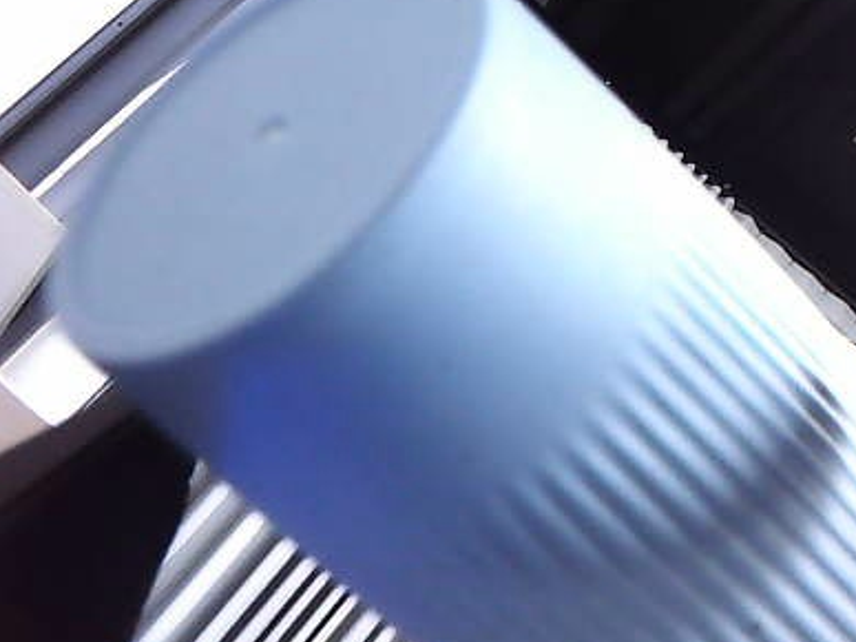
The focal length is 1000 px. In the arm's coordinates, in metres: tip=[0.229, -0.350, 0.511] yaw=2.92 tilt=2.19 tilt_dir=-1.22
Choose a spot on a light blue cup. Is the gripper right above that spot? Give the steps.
Light blue cup: pixel (388, 262)
Where the gripper would land: (378, 601)
Gap right in the picture ~ -0.012 m
Gap up in the picture ~ -0.044 m (as if seen from straight overhead; perspective puts the point's pixel above the landing spot)
Picture right, in the arm's axes = (cos(yaw), sin(yaw)) = (cos(2.92), sin(2.92)) = (-0.976, 0.220)
Picture up, in the arm's axes = (-sin(yaw), cos(yaw)) = (-0.220, -0.976)
Move = gap right * picture right + gap up * picture up = -0.012 * (-0.976, 0.220) + (-0.044) * (-0.220, -0.976) = (0.021, 0.040) m
New position = tip + move = (0.229, -0.350) + (0.021, 0.040) = (0.250, -0.310) m
Distance to move = sqrt(0.021**2 + 0.040**2) = 0.045 m
Lined up (within 0.02 m)? 0.045 >= 0.02, so no
